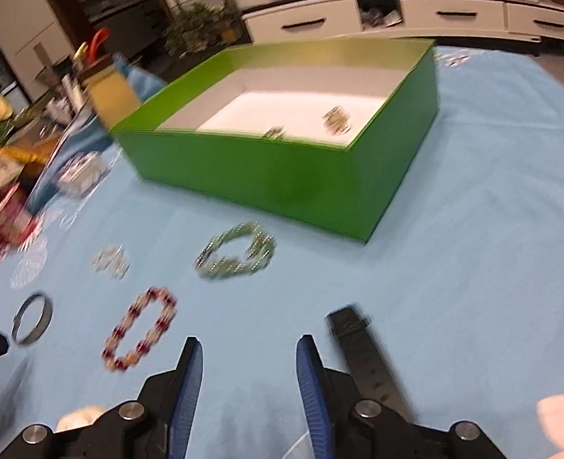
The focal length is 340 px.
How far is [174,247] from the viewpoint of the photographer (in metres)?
0.26

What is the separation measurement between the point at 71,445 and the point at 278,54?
413 millimetres

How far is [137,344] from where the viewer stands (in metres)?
0.20

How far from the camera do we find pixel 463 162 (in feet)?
0.80

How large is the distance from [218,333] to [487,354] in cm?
15.5

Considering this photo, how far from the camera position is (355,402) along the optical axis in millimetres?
80

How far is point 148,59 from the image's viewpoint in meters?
3.07

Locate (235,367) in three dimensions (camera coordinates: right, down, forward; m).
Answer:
(-0.025, 0.077, 0.176)

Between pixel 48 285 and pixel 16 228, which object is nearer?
pixel 48 285

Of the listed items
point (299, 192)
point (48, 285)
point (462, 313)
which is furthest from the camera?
point (48, 285)

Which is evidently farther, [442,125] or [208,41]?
[208,41]

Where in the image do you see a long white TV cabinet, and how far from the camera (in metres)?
(421, 15), 1.387 metres

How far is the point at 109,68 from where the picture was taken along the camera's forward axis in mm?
409

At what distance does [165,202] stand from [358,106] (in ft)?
0.73

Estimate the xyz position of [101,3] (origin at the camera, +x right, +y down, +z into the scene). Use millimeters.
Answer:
(-1993, -2707, 2850)

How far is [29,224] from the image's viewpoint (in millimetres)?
375

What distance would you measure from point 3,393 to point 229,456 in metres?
0.23

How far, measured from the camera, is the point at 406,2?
1354 mm
